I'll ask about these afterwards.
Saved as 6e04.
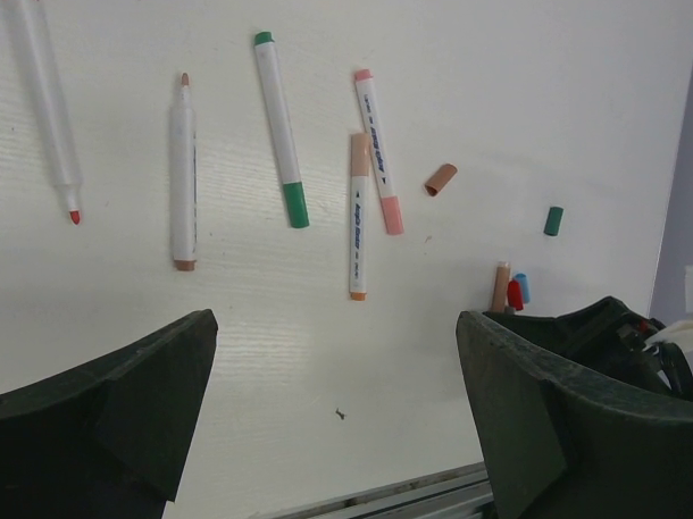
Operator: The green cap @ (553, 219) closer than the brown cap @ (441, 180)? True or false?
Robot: false
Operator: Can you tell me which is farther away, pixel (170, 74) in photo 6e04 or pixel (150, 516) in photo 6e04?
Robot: pixel (170, 74) in photo 6e04
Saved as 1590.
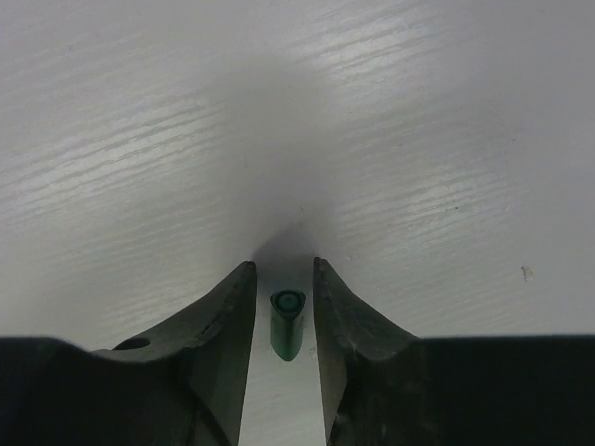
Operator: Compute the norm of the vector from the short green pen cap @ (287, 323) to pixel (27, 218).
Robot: roughly 10.3 centimetres
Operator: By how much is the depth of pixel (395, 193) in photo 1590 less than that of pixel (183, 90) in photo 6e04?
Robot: 10.6 centimetres
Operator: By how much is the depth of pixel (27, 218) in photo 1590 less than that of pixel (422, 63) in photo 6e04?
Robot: 20.7 centimetres
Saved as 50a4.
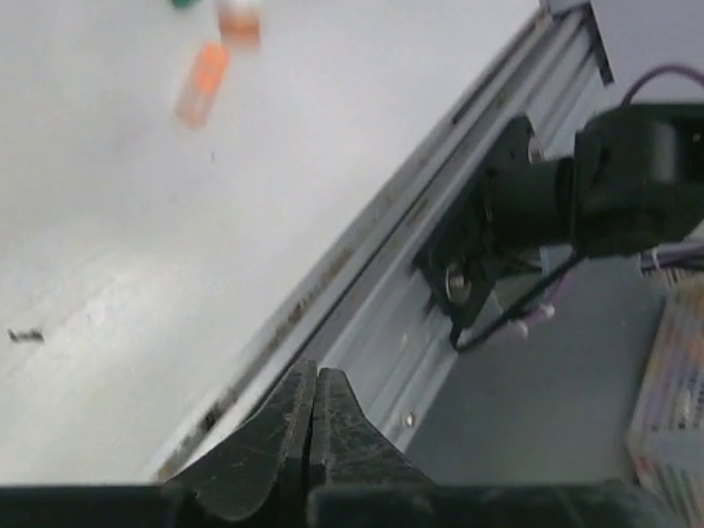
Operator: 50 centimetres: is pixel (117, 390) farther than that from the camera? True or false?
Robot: false
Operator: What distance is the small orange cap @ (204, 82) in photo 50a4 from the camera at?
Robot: roughly 27.9 centimetres
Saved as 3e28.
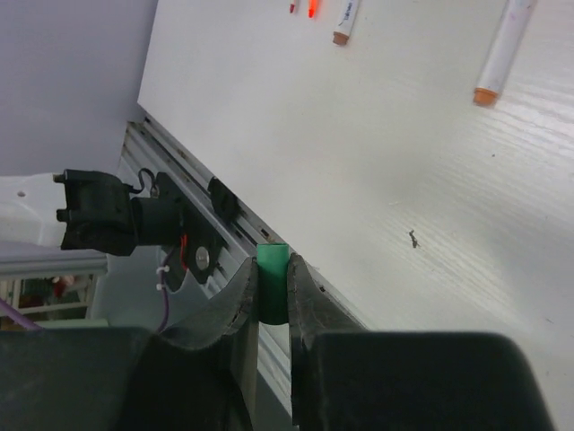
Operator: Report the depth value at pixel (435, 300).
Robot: roughly 22.5 centimetres
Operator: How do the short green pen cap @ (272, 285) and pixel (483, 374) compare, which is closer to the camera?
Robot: pixel (483, 374)
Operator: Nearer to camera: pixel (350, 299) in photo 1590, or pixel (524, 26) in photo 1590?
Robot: pixel (350, 299) in photo 1590
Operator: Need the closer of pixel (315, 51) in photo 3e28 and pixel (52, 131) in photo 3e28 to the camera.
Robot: pixel (315, 51) in photo 3e28
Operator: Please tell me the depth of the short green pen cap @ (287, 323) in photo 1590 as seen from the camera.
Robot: roughly 14.6 centimetres
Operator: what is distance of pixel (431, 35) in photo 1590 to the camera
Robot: roughly 13.3 centimetres
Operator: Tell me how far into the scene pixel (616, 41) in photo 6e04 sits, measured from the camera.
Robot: roughly 50.7 centimetres
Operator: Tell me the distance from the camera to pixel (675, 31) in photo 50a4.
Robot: roughly 61.5 centimetres
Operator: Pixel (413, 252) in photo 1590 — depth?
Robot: roughly 15.6 centimetres
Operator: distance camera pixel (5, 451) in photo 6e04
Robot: roughly 6.1 centimetres
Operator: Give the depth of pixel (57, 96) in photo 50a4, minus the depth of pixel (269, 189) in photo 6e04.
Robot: -6.1 centimetres
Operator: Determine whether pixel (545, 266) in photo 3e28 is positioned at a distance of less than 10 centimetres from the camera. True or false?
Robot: false
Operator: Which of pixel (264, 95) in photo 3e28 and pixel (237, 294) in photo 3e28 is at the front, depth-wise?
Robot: pixel (237, 294) in photo 3e28
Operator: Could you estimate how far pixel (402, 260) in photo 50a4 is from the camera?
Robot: roughly 38.1 centimetres
